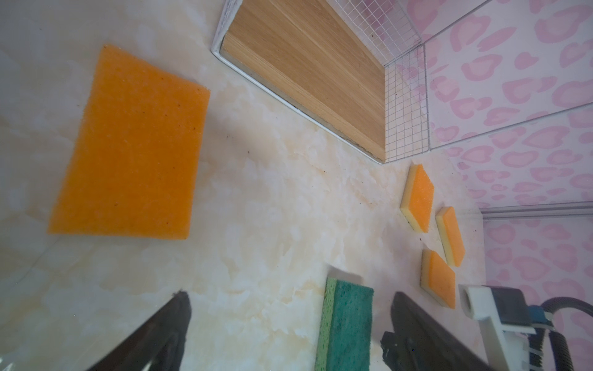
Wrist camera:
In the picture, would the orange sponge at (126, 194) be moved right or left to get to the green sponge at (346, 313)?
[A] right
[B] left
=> [A]
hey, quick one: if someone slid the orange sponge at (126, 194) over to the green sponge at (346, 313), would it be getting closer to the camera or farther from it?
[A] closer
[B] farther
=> [B]
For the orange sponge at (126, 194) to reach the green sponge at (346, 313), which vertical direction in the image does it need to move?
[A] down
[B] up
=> [A]
